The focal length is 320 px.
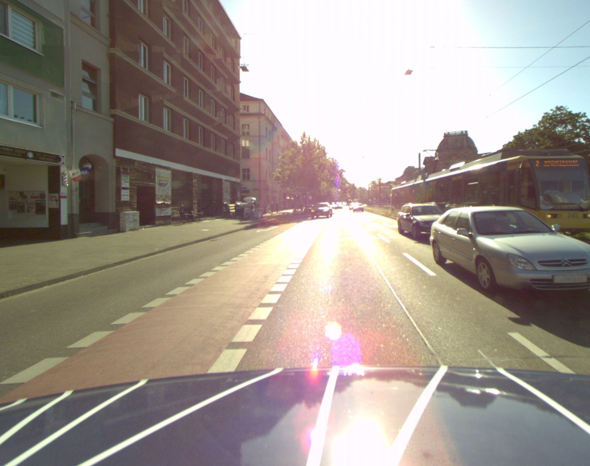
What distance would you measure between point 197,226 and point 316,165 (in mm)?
30054

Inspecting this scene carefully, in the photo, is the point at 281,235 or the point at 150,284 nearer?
the point at 150,284

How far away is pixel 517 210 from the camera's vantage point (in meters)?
10.6

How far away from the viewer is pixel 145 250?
12.6m

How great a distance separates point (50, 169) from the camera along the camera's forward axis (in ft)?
47.8

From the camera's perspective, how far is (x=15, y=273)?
9092mm

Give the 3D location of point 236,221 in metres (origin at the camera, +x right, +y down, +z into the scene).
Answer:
(-4.88, -1.06, 28.82)

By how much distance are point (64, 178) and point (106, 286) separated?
921 centimetres

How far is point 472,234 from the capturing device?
18.4 ft

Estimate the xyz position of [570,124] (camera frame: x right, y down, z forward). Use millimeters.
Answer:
(49660, -19323, 50115)

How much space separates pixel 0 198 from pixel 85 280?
1003cm

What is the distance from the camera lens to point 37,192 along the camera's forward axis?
584 inches

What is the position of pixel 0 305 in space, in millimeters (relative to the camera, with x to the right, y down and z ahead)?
(-5269, 1281, 6748)

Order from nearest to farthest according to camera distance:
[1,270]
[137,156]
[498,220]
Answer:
1. [498,220]
2. [1,270]
3. [137,156]

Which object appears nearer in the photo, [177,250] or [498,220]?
[498,220]

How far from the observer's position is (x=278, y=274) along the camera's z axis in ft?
26.2

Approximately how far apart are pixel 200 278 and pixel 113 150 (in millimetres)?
12680

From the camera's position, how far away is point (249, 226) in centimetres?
2385

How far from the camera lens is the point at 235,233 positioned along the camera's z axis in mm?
19648

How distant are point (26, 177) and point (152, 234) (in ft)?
17.9

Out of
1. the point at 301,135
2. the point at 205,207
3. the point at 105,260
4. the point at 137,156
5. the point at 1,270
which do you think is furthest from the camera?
the point at 301,135

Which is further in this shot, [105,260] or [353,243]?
[353,243]

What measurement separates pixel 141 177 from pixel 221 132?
1342 cm
